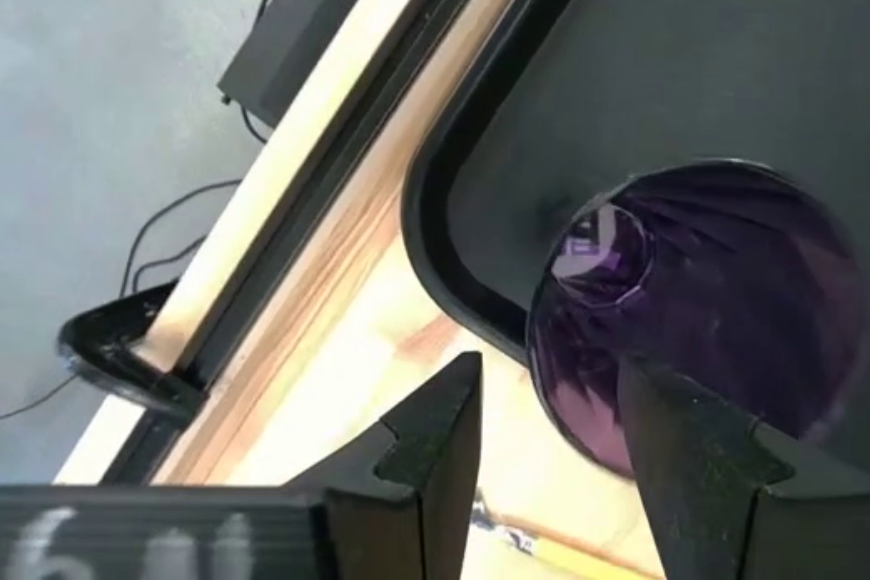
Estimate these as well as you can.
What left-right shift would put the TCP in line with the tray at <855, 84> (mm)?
right: 172
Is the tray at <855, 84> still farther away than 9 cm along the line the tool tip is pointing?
Yep.
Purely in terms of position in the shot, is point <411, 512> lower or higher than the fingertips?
Lower.
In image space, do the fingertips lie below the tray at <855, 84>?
Yep.
